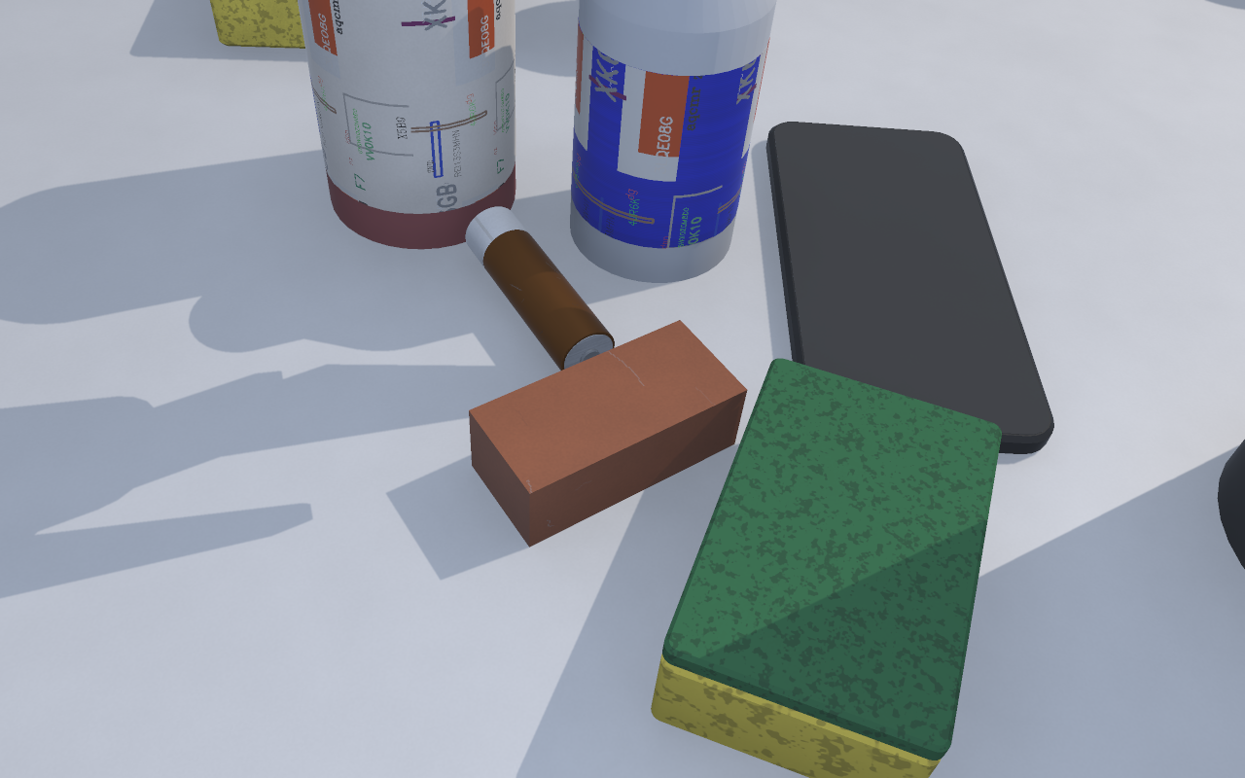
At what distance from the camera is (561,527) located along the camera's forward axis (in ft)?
0.926

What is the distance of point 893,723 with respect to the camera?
8.53 inches

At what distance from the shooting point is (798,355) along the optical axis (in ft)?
1.063

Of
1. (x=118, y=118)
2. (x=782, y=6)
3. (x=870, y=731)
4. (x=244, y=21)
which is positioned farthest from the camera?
(x=782, y=6)

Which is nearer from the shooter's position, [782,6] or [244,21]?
[244,21]

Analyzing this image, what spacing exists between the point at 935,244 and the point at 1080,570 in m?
0.125

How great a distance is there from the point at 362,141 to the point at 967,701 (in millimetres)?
233

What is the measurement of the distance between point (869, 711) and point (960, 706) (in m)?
0.051

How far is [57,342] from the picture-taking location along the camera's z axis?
316 millimetres

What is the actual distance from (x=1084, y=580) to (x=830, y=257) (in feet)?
0.425

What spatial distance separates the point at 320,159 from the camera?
384 millimetres

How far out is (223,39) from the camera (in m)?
0.425

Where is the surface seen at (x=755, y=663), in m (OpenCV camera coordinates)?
(0.028, 0.058, 0.223)

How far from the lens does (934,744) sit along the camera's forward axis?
214mm

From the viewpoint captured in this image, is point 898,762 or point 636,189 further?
point 636,189

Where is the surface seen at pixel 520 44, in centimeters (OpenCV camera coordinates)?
(-4.3, -14.4, 44.6)

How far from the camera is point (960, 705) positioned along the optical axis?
0.258 metres
